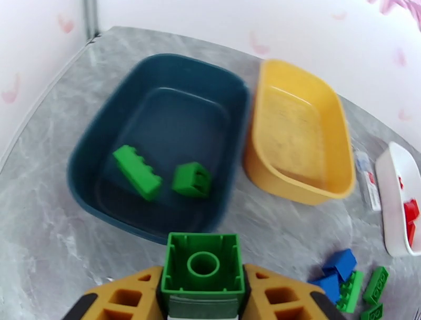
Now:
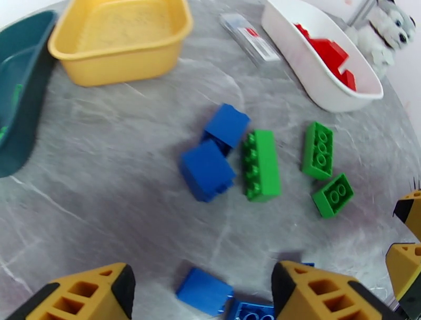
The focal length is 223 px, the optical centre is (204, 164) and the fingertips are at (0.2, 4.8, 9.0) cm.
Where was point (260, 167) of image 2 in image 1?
[350, 295]
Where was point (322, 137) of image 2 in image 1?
[382, 277]
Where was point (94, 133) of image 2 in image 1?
[260, 237]
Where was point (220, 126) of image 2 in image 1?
[342, 265]
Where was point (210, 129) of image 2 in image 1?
[338, 266]
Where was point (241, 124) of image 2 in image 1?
[351, 265]
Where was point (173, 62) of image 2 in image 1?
[326, 199]
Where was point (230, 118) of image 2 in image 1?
[348, 261]
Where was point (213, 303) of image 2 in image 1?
out of view
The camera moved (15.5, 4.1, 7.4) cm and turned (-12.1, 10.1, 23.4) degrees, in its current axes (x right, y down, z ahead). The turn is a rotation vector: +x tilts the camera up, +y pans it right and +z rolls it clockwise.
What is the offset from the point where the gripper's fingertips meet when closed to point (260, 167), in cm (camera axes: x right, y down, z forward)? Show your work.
Same point in image 1: (350, 295)
Lens distortion: too large to triangulate
Depth: about 19.1 cm
Right of the camera = (x - centre x) * depth / focal length = (260 - 204) * 19.1 / 223 = 4.8 cm
Down from the camera = (y - centre y) * depth / focal length = (167 - 164) * 19.1 / 223 = 0.3 cm
From the fingertips = (right, down, depth) - fingertips = (4.8, 0.3, 19.1) - (0.2, 4.8, 9.0) = (4.6, -4.5, 10.1) cm
Is that point where the fingertips would close? no
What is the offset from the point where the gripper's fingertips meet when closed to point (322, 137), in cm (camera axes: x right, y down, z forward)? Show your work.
Same point in image 1: (382, 277)
Lens distortion: too large to triangulate
Depth: about 23.7 cm
Right of the camera: about 14.2 cm
Down from the camera: about -3.3 cm
From the fingertips = (right, down, depth) - fingertips = (14.2, -3.3, 23.7) - (0.2, 4.8, 9.0) = (14.0, -8.1, 14.7) cm
Is that point where the fingertips would close? no
